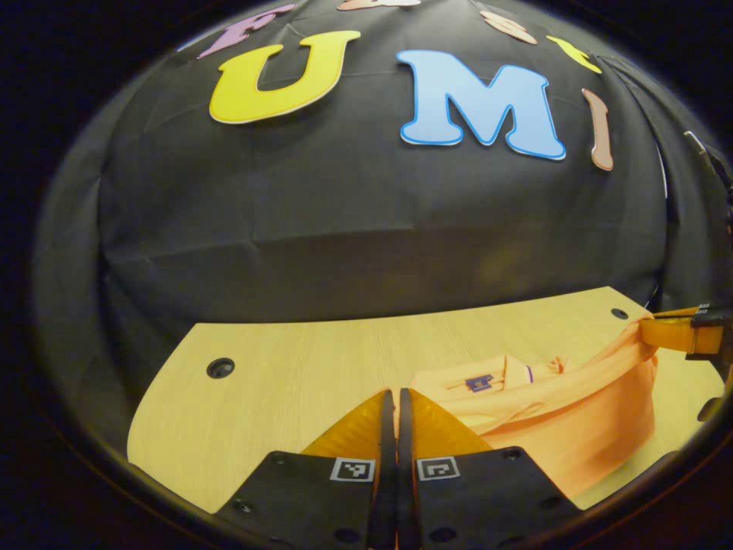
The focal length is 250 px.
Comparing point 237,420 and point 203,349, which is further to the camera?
point 203,349

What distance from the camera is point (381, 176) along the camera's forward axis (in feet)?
1.279

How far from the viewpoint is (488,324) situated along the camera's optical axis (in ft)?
1.336

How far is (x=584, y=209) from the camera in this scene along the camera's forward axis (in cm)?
38.0

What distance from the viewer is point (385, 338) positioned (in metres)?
0.404

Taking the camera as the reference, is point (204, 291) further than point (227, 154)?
Yes

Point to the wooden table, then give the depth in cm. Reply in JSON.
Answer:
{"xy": [272, 382], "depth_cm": 31.8}

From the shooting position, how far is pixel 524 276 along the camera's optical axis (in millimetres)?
457

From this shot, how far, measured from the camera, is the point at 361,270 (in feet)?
1.488

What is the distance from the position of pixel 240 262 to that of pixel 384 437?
0.460 meters

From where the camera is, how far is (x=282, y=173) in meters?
0.383

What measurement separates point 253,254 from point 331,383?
304mm

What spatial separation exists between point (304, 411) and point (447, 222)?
41.7 cm

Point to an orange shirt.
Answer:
(563, 413)

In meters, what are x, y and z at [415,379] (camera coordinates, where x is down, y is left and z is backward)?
(0.161, -0.064, -0.300)

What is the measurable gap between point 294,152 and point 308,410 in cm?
45.7

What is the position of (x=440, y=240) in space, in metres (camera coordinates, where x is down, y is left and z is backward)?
(-0.074, -0.136, -0.430)

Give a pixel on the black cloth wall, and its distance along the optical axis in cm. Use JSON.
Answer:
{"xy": [380, 230], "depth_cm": 42.5}

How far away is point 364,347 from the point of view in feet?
1.270

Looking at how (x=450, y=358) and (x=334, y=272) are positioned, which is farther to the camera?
(x=334, y=272)
